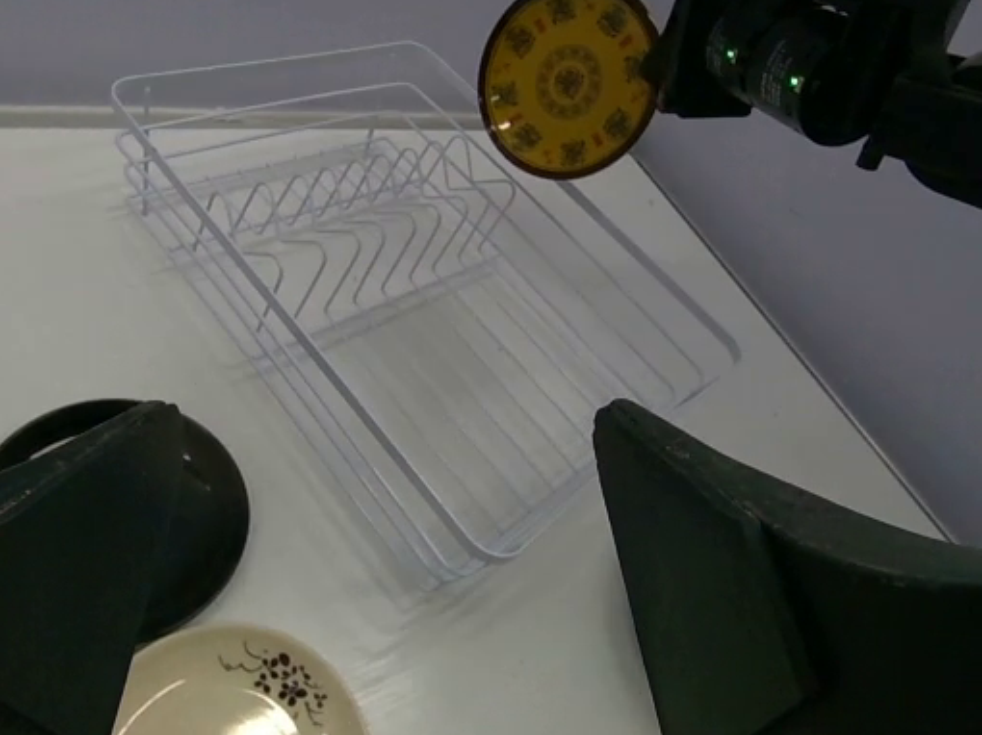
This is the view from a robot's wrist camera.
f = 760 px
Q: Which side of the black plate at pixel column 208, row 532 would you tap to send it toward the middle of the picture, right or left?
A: Left.
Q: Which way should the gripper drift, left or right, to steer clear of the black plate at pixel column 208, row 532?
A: Right.
